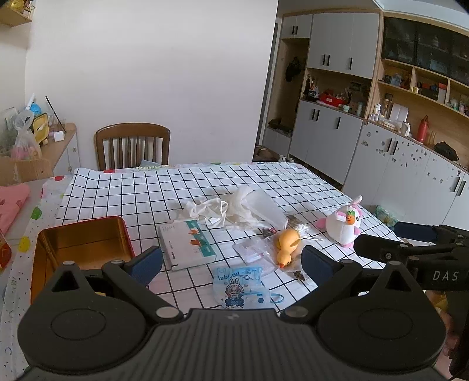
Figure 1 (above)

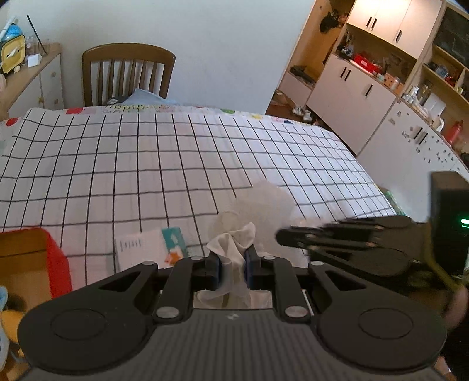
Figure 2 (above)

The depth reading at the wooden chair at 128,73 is 85.5 centimeters.
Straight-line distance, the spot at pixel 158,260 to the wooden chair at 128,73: 100.3 centimeters.
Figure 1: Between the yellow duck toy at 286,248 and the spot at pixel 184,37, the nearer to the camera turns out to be the yellow duck toy at 286,248.
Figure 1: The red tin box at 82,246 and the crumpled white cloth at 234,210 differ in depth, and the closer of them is the red tin box.
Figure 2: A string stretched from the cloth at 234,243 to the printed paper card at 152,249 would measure 14.0 centimeters.
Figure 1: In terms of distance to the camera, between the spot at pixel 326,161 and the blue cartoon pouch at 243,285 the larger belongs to the spot at pixel 326,161.
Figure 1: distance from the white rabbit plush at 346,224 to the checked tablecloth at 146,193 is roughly 51.7 centimeters
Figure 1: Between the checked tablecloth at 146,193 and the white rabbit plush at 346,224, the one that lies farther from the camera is the checked tablecloth.
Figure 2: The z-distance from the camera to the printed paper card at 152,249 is 23.6 centimeters.
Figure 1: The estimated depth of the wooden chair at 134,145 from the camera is 121.2 centimeters.
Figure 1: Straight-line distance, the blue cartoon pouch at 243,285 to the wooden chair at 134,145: 115.3 centimeters.
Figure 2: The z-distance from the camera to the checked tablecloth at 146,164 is 34.7 centimeters.
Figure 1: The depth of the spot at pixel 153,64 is 106.7 centimeters.
